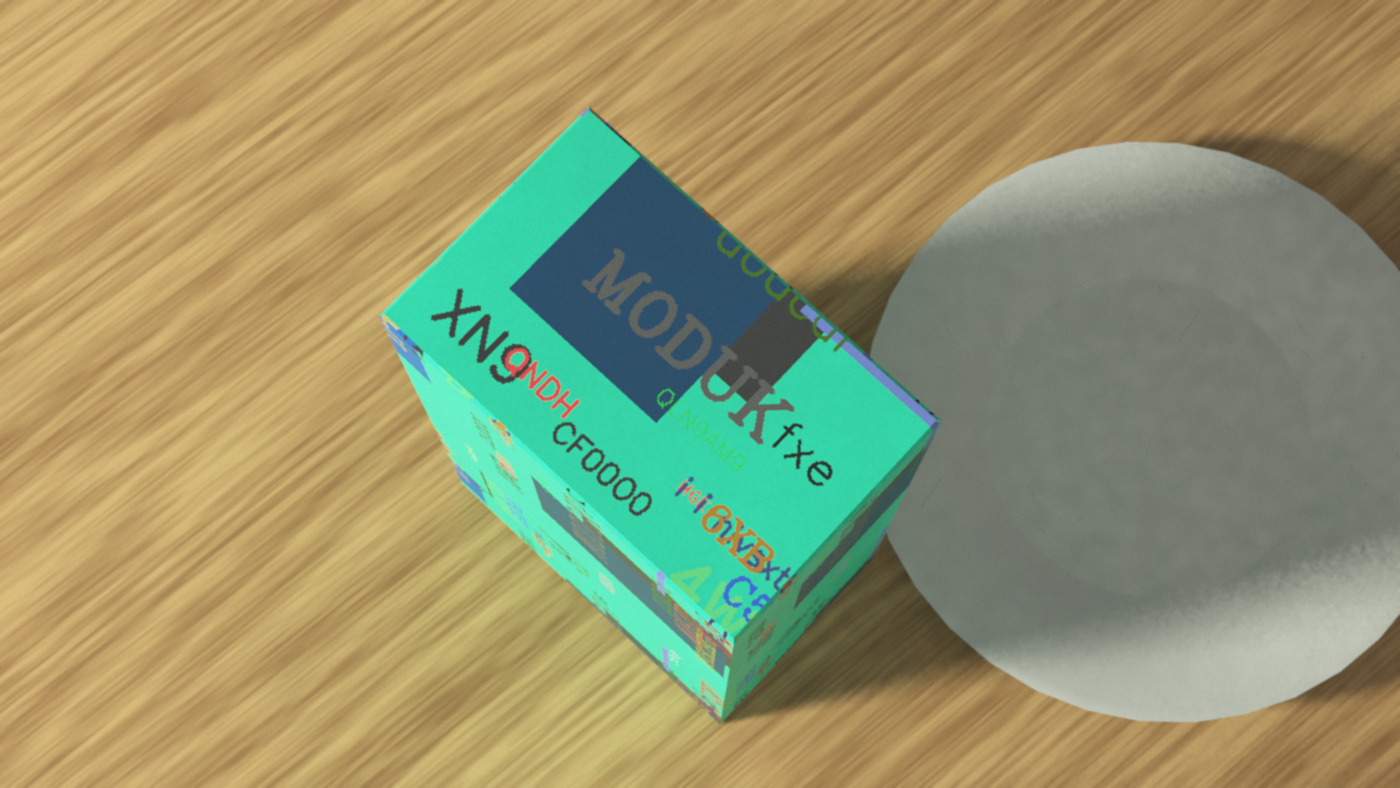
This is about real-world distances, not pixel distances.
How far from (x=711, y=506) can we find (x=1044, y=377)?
199 mm

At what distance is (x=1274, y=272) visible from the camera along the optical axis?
60.3 centimetres

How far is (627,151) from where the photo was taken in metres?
0.44

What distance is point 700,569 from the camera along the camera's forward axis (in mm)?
424

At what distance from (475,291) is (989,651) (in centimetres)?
19.7

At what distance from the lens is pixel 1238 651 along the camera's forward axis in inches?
22.70

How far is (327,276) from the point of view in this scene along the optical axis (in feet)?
2.01

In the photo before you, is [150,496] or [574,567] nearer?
[574,567]

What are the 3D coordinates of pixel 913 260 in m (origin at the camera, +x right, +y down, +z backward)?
(0.056, -0.035, -0.594)

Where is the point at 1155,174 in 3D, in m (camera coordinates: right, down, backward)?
(0.121, -0.059, -0.603)

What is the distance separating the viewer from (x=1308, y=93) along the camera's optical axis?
625 millimetres

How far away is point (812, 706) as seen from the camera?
586mm

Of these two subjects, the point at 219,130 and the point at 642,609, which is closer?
the point at 642,609

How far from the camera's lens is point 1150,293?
60.8cm

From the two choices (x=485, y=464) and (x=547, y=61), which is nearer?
(x=485, y=464)

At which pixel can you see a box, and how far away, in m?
(658, 411), 0.431 m

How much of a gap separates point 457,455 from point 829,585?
95 mm

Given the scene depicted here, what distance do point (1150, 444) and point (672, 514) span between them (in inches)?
8.37
